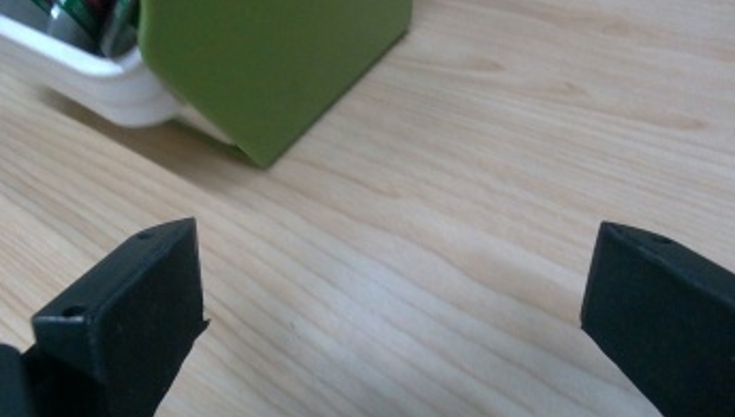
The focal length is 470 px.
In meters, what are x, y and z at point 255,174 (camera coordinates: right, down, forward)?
(-0.044, -0.013, 0.180)

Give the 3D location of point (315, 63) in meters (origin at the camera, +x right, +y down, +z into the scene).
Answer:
(-0.020, -0.056, 0.179)

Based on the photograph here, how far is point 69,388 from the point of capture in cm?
5.8

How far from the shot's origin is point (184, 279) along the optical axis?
8.0 cm

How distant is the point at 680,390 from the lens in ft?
0.238

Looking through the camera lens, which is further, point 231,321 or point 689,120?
point 689,120

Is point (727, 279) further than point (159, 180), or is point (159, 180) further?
point (159, 180)

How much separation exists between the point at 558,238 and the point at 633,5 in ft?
0.557

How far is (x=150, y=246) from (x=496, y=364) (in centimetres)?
9.8

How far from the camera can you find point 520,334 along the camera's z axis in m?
0.136

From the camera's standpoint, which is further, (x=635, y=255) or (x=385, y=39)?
(x=385, y=39)

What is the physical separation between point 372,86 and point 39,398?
18.4 cm

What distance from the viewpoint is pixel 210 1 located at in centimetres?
12.5

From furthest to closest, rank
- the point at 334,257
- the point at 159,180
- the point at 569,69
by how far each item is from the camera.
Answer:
the point at 569,69 > the point at 159,180 > the point at 334,257

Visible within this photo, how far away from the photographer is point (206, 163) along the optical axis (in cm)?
18.5

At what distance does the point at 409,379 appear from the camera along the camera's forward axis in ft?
0.419

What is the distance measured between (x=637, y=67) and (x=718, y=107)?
3.7 cm

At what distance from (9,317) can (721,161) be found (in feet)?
0.832

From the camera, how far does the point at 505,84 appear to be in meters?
0.213

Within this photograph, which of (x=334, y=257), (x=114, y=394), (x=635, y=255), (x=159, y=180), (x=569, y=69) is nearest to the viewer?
(x=114, y=394)

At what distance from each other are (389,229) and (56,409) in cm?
11.6

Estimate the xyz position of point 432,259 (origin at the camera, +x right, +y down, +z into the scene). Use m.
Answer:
(0.021, 0.017, 0.153)

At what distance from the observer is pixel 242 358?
0.434 ft
